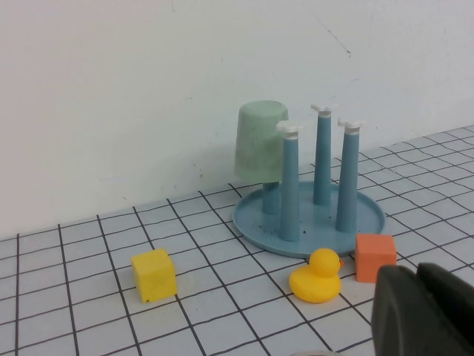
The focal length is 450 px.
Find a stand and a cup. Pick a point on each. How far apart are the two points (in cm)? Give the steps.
Stand: at (370, 216), depth ≈ 56.8 cm
Cup: at (259, 148), depth ≈ 53.9 cm
Difference across the image ≈ 16.4 cm
Depth difference = 56.8 - 53.9 = 2.9 cm
Distance = √(difference across the image² + depth difference²) = √(16.4² + 2.9²) = 16.7 cm
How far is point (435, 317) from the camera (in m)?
0.086
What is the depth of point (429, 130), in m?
0.829
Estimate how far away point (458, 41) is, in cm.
77.6
